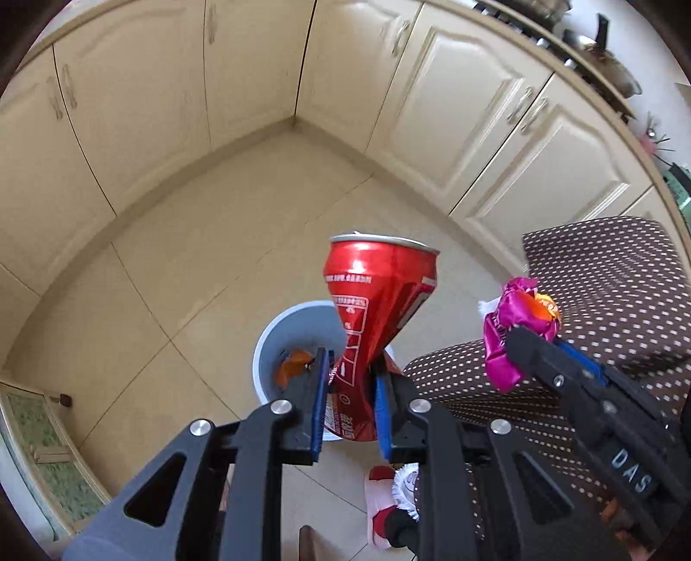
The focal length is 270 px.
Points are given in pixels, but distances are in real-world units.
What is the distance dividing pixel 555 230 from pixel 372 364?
0.420 meters

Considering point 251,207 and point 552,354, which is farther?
point 251,207

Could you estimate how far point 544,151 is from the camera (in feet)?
1.713

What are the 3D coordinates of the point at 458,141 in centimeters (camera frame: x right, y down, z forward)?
(35.1, -46.6, 69.4)

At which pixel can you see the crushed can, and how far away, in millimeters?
(371, 302), 97 millimeters

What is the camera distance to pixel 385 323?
97mm

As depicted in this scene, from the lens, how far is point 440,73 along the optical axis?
556 mm

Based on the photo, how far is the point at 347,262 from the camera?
10.5cm

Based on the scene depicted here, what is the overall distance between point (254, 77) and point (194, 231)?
1.965 ft

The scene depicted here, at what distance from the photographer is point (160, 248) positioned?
0.709 metres

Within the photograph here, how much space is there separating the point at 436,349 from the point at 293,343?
1.505ft

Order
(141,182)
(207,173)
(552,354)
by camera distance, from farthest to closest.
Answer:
(207,173) > (141,182) > (552,354)

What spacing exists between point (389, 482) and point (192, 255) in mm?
860

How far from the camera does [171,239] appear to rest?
73.0cm

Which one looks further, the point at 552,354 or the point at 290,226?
the point at 290,226

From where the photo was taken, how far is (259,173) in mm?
926

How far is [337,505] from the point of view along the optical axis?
0.530 m

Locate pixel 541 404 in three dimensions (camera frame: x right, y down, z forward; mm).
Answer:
(214, 128, 215)
